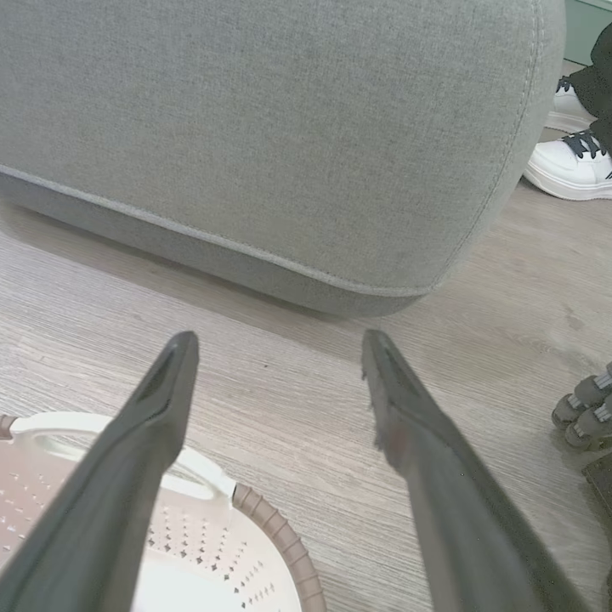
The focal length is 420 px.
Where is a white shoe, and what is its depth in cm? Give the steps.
Pixel: (572, 171)
Edge pixels: (582, 200), (583, 131)
Size in pixels = √((583 - 582)² + (200 - 131)²) = 69 px
Physical size ≈ 12.1 cm
Depth = focal length · physical size / size in pixels = 420 · 12.1 / 69 = 73.7 cm
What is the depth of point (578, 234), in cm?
66.2
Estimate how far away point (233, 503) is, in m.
0.194
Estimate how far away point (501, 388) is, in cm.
44.3
